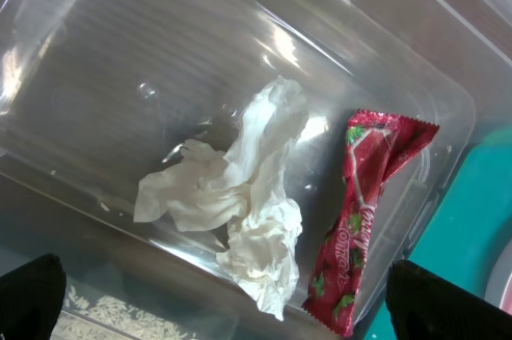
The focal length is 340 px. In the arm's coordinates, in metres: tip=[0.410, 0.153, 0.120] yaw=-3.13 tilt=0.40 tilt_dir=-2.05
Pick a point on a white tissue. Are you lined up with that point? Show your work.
White tissue: pixel (220, 189)
Going straight down, the gripper lands at: (194, 202)
Gap right in the image ≈ 0.012 m
Gap up in the image ≈ 0.009 m
Image right, in the arm's axes = (cos(yaw), sin(yaw)) = (cos(-3.13), sin(-3.13)) = (-1.000, -0.012)
Image up, in the arm's axes = (-sin(yaw), cos(yaw)) = (0.012, -1.000)
Move = gap right × image right + gap up × image up = 0.012 × (-1.000, -0.012) + 0.009 × (0.012, -1.000) = (-0.012, -0.009) m
Goal = tip + move = (0.410, 0.153) + (-0.012, -0.009) = (0.398, 0.144) m
Length of the move = √((-0.012)² + (-0.009)²) = 0.015 m
Lined up (within 0.02 m)? 0.015 < 0.02, so yes
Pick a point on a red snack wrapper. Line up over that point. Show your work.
Red snack wrapper: pixel (386, 137)
Going straight down, the gripper lands at: (194, 202)
Gap right in the image ≈ 0.125 m
Gap up in the image ≈ 0.033 m
Image right, in the arm's axes = (cos(yaw), sin(yaw)) = (cos(-3.13), sin(-3.13)) = (-1.000, -0.012)
Image up, in the arm's axes = (-sin(yaw), cos(yaw)) = (0.012, -1.000)
Move = gap right × image right + gap up × image up = 0.125 × (-1.000, -0.012) + 0.033 × (0.012, -1.000) = (-0.125, -0.035) m
Goal = tip + move = (0.410, 0.153) + (-0.125, -0.035) = (0.285, 0.118) m
Length of the move = √((-0.125)² + (-0.035)²) = 0.130 m
Lined up before the move (within 0.02 m)? 0.130 ≥ 0.02, so no
